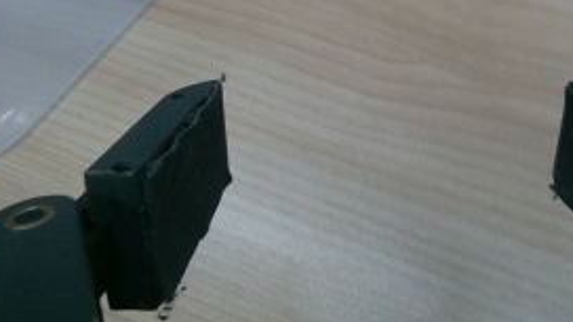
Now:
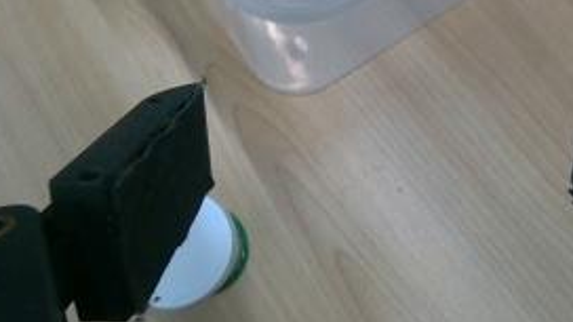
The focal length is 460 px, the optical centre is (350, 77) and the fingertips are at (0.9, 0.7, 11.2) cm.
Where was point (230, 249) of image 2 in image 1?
out of view
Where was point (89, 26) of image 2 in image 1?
out of view
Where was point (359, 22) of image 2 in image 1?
[51, 34]
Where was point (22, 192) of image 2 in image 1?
out of view
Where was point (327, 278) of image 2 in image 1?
out of view
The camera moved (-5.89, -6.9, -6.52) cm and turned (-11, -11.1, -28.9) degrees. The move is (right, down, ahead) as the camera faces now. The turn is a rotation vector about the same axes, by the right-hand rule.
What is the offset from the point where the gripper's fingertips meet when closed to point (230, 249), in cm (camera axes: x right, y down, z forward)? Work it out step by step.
Match in image 1: out of view, so can't triangulate
Depth by eye ≈ 16.4 cm
Right of the camera = (x - centre x) × depth / focal length = (230 - 350) × 16.4 / 460 = -4.3 cm
Down from the camera = (y - centre y) × depth / focal length = (249 - 77) × 16.4 / 460 = 6.1 cm
Offset = (right, down, depth) - fingertips = (-4.3, 6.1, 16.4) - (0.9, 0.7, 11.2) = (-5.2, 5.4, 5.2) cm
If I closed now, would that point be between the fingertips? no
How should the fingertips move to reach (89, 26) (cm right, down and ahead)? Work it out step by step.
Match in image 1: out of view, so can't triangulate
Depth by eye ≈ 24.9 cm
Right of the camera ≈ -14.3 cm
Down from the camera ≈ -2.8 cm
Offset = (right, down, depth) - fingertips = (-14.3, -2.8, 24.9) - (0.9, 0.7, 11.2) = (-15.2, -3.5, 13.7) cm
If I closed now, would that point be between the fingertips? no
